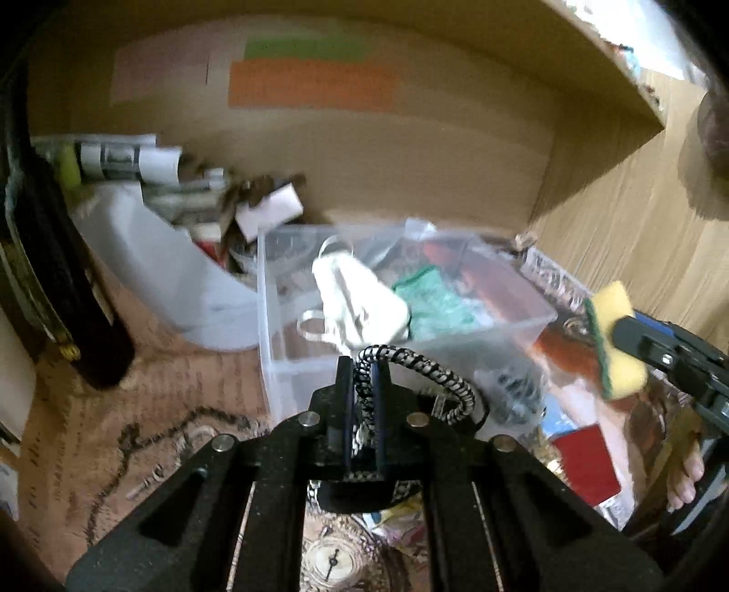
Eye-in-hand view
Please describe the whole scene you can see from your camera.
A clear plastic bin holding white and green fabric sits on a surface with a brown, clock-patterned covering, in front of a wooden panel. My gripper is at the bottom holding something with a black and white braided loop, and another mechanical arm on the right has a yellow and green sponge at its tip. Rolled papers and other clutter are piled on the left, with a dark bottle in front of them.

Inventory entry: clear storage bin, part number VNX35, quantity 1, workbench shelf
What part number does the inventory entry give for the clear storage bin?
The part number given is VNX35.

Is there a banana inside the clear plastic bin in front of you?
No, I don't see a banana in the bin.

Let me know the depth of point <367, 525>. Round it.
About 5 inches.

quick q: the green cloth at <433, 305> farther from cam than the point at <151, 255>? Answer yes or no.
Yes.

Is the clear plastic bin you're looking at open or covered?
Open at the top

